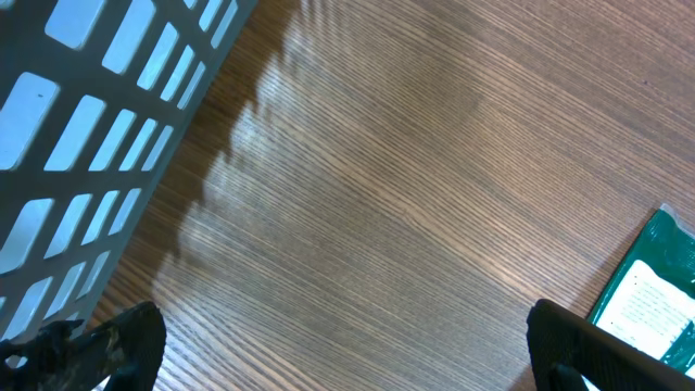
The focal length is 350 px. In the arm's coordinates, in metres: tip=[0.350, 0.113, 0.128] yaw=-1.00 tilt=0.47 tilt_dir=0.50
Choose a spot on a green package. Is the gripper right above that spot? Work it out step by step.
Green package: pixel (643, 311)
Spot straight below the gripper: (340, 249)
Offset right in the image ≈ 0.205 m
Offset up in the image ≈ -0.041 m
Image right, in the arm's axes = (cos(yaw), sin(yaw)) = (cos(-1.00), sin(-1.00)) = (0.540, -0.841)
Image up, in the arm's axes = (-sin(yaw), cos(yaw)) = (0.841, 0.540)
Move = offset right · image right + offset up · image up = 0.205 · (0.540, -0.841) + (-0.041) · (0.841, 0.540) = (0.076, -0.195) m
Target = tip + move = (0.350, 0.113) + (0.076, -0.195) = (0.426, -0.082) m
Distance to move = √(0.076² + (-0.195)²) = 0.209 m
Lined up (within 0.02 m)? 0.209 ≥ 0.02, so no
